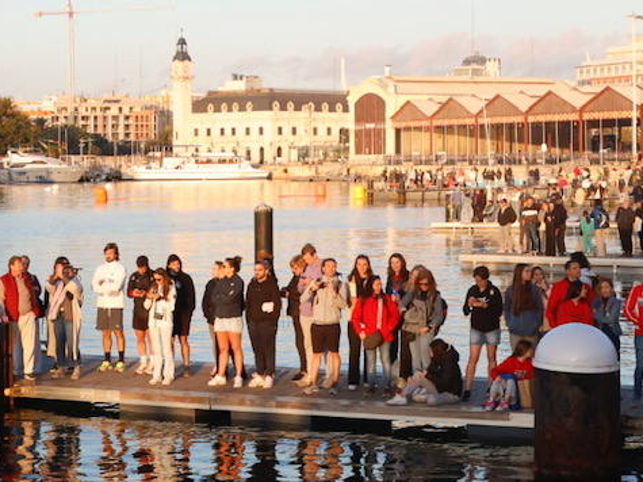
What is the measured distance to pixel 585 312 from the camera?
2070 centimetres

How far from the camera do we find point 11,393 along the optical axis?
2509cm

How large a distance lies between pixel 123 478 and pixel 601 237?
39.0m

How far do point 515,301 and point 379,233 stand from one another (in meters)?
56.4

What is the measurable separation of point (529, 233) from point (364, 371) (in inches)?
1124

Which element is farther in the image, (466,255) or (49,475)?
(466,255)

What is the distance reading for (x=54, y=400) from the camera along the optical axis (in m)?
25.5

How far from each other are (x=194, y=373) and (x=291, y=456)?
4.00 meters

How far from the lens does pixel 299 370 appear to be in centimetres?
2512

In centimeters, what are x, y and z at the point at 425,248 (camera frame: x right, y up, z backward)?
(418, -29, -6511)

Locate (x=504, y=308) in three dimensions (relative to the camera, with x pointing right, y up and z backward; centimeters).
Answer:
(255, -93, -2270)

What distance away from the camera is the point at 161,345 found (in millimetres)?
24437

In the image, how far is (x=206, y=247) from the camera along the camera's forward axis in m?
71.6

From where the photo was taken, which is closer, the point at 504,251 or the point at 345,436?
the point at 345,436

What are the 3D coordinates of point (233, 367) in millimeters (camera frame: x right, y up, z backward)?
(-1324, -1903, -24682)

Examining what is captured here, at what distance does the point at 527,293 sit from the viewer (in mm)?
21487

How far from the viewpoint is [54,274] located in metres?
25.3

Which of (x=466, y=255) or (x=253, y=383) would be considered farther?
(x=466, y=255)

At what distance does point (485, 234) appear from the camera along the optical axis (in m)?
67.8

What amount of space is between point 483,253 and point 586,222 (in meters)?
7.66

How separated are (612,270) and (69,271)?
23.8 metres
